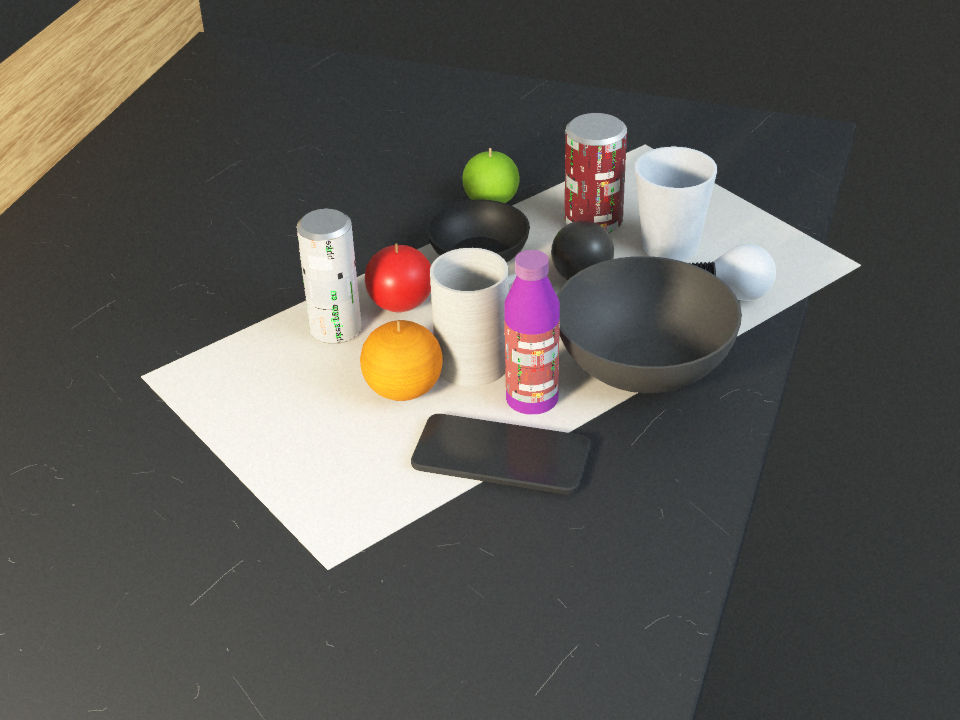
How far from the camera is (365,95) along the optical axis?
1847 millimetres

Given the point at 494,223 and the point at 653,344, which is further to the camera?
the point at 494,223

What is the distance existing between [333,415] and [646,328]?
0.330 metres

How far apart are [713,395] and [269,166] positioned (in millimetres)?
651

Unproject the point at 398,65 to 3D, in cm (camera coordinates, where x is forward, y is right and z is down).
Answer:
(190.9, -11.0, -39.7)

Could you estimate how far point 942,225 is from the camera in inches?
111.83

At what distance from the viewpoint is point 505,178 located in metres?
1.594

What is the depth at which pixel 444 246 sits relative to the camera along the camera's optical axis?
1.554 metres

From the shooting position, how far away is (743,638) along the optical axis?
6.685ft

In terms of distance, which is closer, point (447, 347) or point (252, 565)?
point (252, 565)

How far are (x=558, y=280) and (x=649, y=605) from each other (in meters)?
0.458

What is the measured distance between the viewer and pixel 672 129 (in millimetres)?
1759

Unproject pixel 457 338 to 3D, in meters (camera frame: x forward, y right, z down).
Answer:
(1.348, -0.021, -0.020)

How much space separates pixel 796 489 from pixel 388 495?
116.5 centimetres

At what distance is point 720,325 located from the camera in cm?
139.2

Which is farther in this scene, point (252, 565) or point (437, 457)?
point (437, 457)

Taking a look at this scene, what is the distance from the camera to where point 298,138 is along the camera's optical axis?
1.765 meters
